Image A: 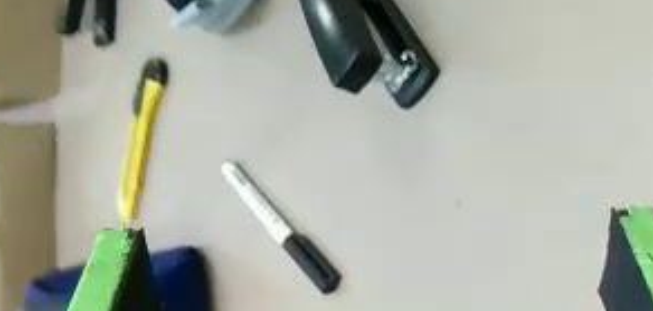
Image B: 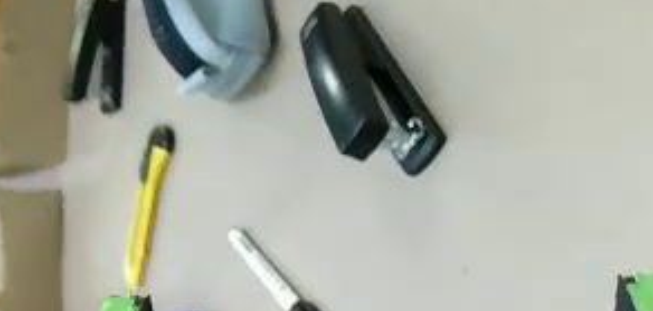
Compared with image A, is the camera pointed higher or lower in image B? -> Higher.
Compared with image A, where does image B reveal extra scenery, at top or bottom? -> Top.
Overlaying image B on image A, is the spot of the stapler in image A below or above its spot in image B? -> Above.
